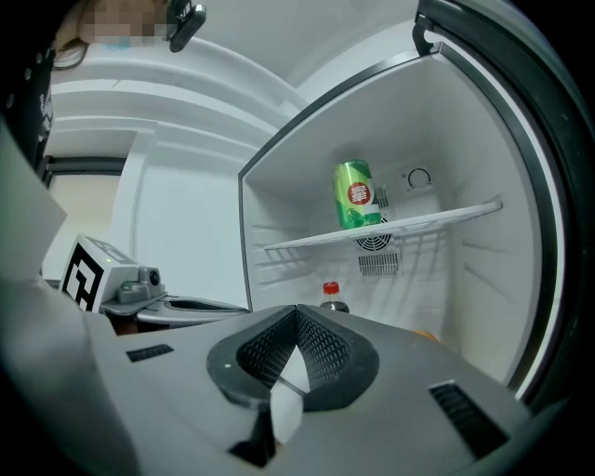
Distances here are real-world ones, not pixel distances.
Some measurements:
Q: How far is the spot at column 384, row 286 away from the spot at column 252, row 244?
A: 299 millimetres.
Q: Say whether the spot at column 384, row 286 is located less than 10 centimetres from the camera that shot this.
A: No.
